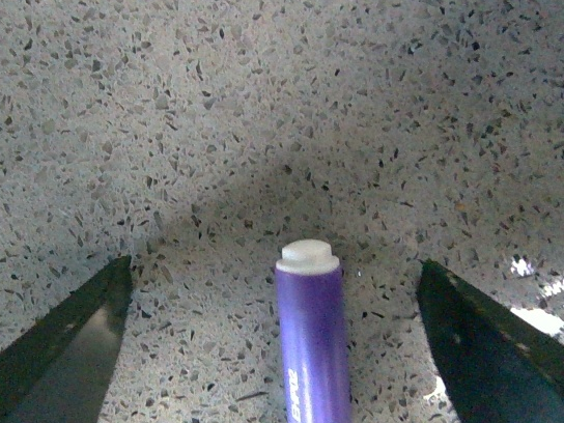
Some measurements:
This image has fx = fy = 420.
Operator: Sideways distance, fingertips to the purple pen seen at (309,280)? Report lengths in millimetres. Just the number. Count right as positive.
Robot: +8
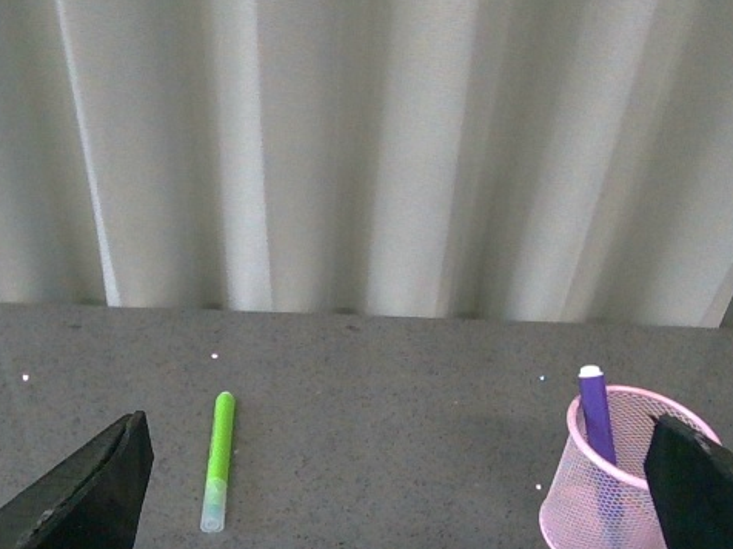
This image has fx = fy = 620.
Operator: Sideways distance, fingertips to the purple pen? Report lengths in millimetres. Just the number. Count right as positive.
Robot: +150
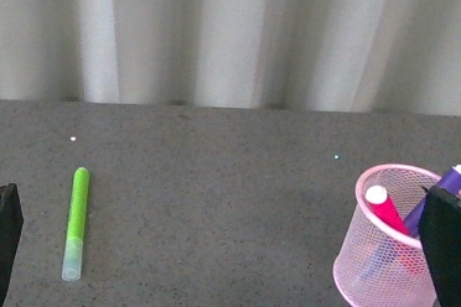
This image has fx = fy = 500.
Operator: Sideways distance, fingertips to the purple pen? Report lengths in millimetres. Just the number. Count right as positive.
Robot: +180
